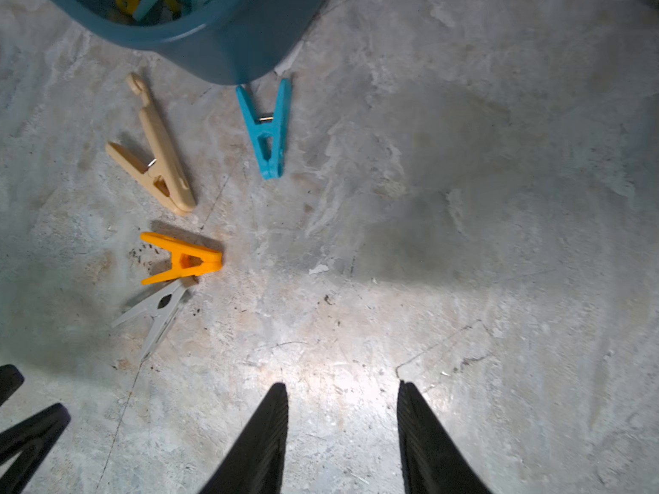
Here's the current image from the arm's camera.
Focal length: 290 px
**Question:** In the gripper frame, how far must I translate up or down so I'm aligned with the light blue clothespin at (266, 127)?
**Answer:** Up 2.7 in.

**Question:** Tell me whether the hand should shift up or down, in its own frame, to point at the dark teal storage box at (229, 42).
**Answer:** Up.

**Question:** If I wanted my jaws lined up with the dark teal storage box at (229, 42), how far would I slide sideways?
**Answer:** Left 1.7 in.

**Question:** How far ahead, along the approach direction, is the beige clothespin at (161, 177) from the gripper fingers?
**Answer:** Approx. 3.8 in.

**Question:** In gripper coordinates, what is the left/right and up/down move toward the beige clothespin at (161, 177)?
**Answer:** Left 3.9 in / up 1.7 in.

